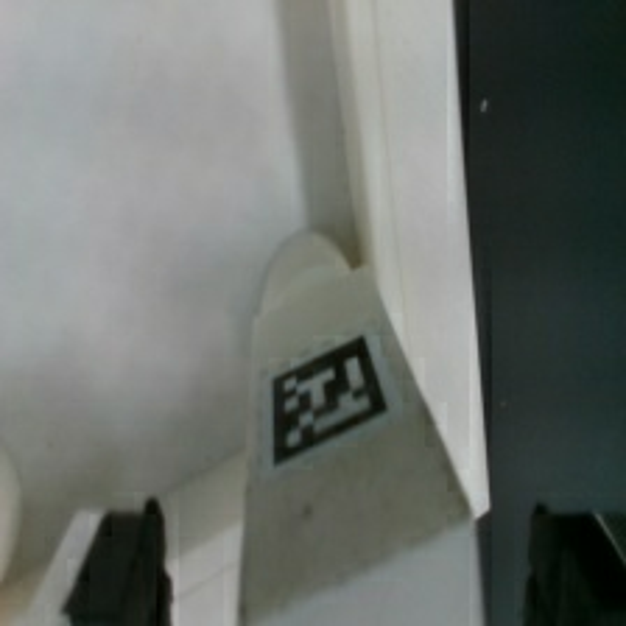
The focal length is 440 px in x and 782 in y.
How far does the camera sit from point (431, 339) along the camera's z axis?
0.129m

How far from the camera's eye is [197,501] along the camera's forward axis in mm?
142

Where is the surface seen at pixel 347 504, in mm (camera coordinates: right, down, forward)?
(5, 17, 69)

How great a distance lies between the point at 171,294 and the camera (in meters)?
0.142

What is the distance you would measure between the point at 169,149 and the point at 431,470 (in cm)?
10.0

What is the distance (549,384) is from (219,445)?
0.125 metres

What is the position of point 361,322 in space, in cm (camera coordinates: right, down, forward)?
(1.0, 0.2, 10.1)

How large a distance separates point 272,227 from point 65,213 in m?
0.062

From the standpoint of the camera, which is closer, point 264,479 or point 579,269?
point 264,479

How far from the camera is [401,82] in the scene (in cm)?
11.5

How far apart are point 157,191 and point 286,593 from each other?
0.314ft

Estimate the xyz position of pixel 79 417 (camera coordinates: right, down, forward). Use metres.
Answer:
(-0.077, 0.020, 0.144)

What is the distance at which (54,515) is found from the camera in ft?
0.487

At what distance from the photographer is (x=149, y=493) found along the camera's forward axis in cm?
15.2

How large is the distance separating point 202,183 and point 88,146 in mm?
33

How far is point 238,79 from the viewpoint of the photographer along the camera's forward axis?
0.134 m

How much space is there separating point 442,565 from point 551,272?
12.7 centimetres

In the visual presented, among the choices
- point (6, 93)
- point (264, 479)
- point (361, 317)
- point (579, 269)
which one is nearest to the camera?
point (264, 479)

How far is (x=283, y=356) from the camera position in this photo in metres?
0.103

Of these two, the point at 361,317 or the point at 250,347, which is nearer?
the point at 361,317

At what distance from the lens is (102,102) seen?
0.130 metres

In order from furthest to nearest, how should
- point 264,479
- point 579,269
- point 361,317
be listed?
point 579,269
point 361,317
point 264,479

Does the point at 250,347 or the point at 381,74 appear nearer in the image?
the point at 381,74
